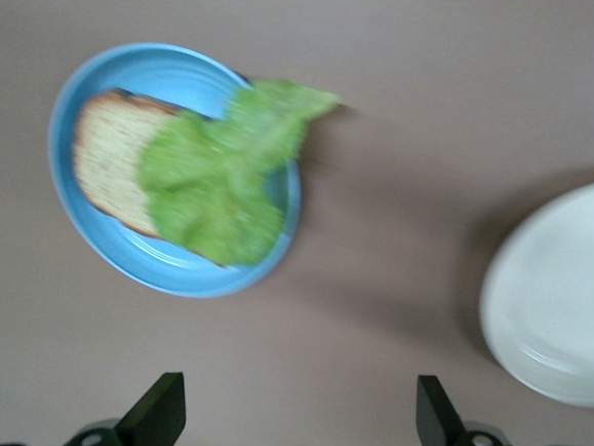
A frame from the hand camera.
Looking through the wrist camera, do I go up or down to face the blue plate seen at (175, 74) head-on? -> up
How far forward is the beige plate seen at (579, 290), measured from the fingertips along where the gripper points? Roughly is fine. -> 0.15m
Need the left-right offset of the green lettuce leaf seen at (221, 177) wrt the fingertips. Roughly is fine. -> left by 0.06m
What's the along-axis gap between the gripper tips and the green lettuce leaf seen at (221, 177)? Roughly is fine. -> 0.12m
Where's the blue plate seen at (175, 74) relative to the claw, left or right? -> left
